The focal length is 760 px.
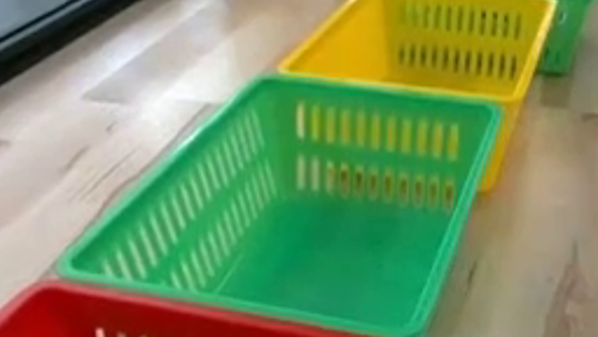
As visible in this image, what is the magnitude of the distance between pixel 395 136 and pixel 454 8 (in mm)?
139

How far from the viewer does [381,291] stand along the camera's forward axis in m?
0.327

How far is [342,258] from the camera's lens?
348 mm

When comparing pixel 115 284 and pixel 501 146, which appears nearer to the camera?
pixel 115 284

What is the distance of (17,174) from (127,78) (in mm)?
121

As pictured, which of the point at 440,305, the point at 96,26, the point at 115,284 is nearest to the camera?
the point at 115,284

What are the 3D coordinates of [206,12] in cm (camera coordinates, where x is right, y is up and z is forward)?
(-6.8, 12.1, 63.5)

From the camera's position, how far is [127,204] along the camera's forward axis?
283 millimetres

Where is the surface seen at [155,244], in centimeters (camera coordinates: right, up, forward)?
(-5.2, -2.9, 29.9)

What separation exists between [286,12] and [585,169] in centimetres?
30.7

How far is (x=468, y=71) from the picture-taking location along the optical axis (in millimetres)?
472

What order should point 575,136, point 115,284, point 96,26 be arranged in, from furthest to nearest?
point 96,26
point 575,136
point 115,284

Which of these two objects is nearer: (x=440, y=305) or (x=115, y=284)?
(x=115, y=284)

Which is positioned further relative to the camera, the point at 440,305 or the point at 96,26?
the point at 96,26

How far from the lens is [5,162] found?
451 millimetres

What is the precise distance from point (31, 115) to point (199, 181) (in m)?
0.212

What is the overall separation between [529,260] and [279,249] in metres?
0.117

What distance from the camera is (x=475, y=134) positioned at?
0.339 meters

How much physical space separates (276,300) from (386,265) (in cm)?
5.2

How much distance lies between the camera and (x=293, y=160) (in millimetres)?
381

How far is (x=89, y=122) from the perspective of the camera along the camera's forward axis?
48.7 centimetres

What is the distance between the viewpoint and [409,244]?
0.353 meters

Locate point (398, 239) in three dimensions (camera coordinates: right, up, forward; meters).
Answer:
(0.047, -0.034, 0.356)
